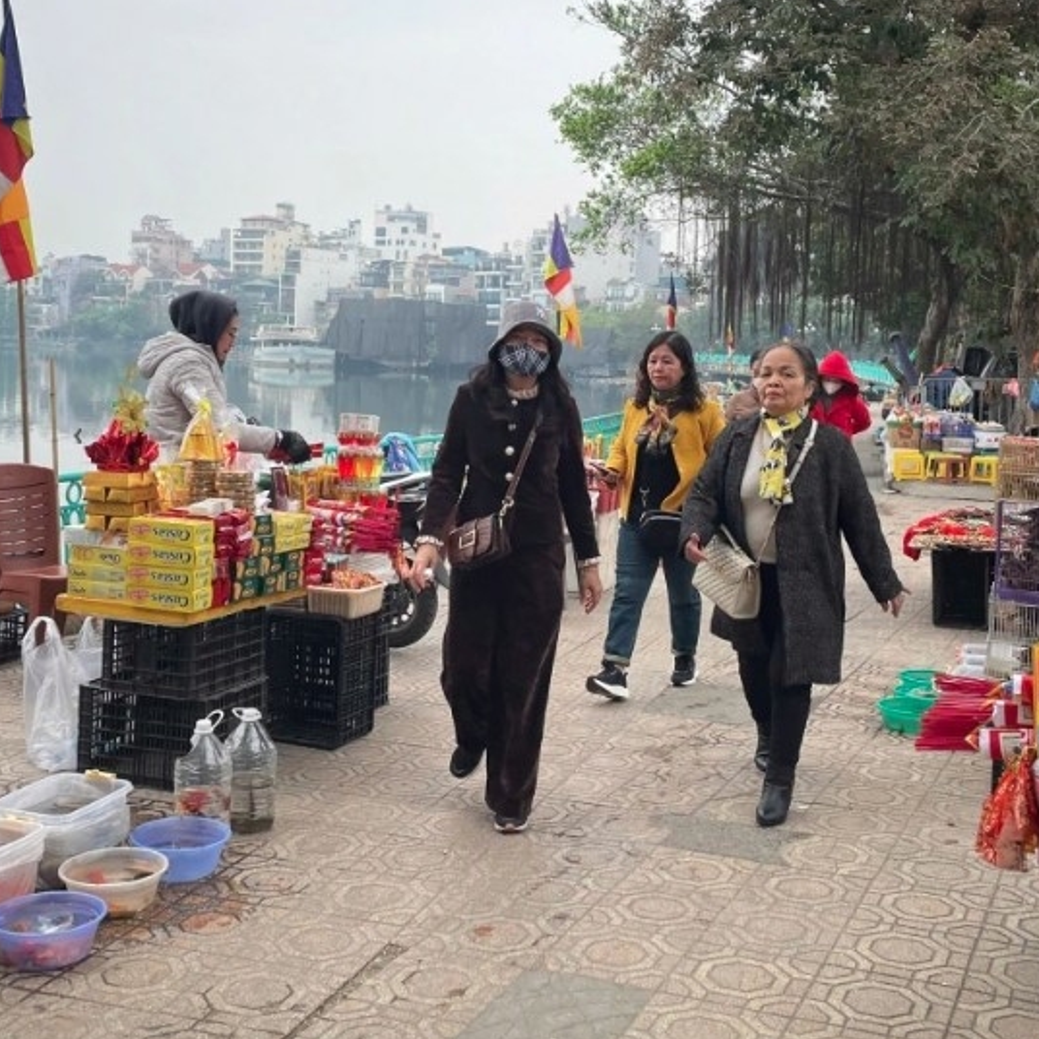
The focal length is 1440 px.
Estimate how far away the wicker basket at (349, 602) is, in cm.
589.5
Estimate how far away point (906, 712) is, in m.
6.441
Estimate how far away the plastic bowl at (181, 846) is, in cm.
460.9
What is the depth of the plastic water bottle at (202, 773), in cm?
484.8
